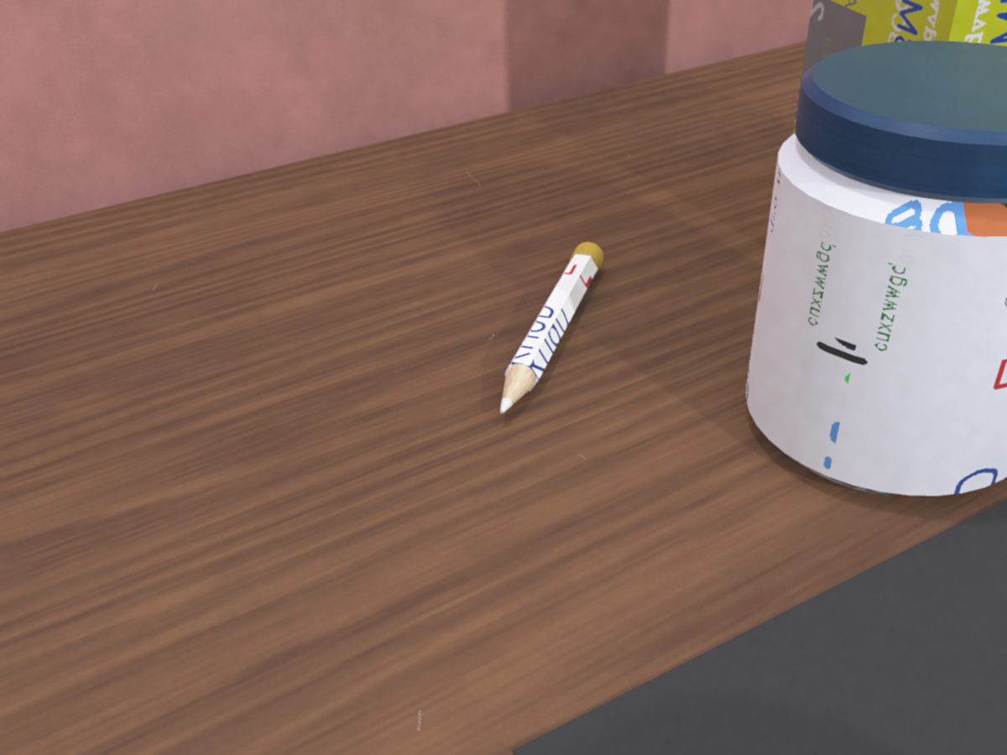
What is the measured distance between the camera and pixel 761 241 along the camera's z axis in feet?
1.164

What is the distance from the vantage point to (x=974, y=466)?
224mm

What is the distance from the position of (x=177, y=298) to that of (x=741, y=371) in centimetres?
19.7

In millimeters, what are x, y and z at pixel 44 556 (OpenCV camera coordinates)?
(-113, 44, 230)

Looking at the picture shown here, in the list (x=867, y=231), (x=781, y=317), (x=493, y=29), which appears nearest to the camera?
(x=867, y=231)

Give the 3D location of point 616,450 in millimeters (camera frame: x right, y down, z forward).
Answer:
(31, 20, 256)

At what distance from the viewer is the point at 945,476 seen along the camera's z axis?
224 millimetres

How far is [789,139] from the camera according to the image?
0.232 meters

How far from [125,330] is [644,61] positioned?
0.338 meters

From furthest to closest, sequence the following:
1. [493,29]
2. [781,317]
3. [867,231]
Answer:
[493,29]
[781,317]
[867,231]

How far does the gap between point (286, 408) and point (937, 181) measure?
182 millimetres

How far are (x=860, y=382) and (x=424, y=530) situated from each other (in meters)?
0.110

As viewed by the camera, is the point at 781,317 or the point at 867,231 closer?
the point at 867,231

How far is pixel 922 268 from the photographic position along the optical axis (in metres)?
0.196

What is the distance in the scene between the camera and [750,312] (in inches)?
12.31

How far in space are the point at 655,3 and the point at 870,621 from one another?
404 mm

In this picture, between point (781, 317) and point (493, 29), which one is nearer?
point (781, 317)

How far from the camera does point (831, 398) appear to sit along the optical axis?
0.224 metres

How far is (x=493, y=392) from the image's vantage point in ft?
0.920

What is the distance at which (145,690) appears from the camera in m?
0.197

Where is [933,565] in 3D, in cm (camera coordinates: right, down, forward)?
(9.9, 4.3, 21.6)

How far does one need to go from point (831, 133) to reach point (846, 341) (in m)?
0.046

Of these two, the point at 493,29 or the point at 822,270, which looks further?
the point at 493,29
